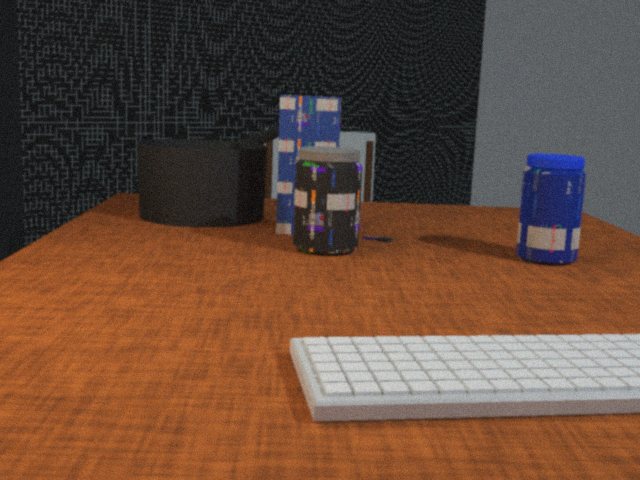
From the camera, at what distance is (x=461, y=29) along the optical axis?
5814 millimetres

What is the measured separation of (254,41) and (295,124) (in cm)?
357.2

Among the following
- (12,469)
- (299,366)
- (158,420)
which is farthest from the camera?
(299,366)

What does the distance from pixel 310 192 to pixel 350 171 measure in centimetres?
5.6

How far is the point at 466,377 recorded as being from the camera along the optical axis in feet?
1.74

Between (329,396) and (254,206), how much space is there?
716 mm

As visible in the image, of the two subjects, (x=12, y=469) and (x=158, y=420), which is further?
(x=158, y=420)

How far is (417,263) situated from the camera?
3.149 feet

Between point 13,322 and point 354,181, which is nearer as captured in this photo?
point 13,322

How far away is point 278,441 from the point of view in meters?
0.46

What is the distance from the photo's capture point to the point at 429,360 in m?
0.56

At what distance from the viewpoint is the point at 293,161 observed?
109.3 centimetres

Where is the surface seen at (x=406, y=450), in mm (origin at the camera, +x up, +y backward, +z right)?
(-123, -455, 51)

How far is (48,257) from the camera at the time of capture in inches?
35.84

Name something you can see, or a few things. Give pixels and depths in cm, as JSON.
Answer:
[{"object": "pot", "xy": [203, 181], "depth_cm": 112.7}, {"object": "keyboard", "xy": [467, 376], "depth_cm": 53.2}]

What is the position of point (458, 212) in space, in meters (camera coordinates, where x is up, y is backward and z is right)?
(0.049, -1.394, 0.248)

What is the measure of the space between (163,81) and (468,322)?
3.66m

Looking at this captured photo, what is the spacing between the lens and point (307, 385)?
0.52 m
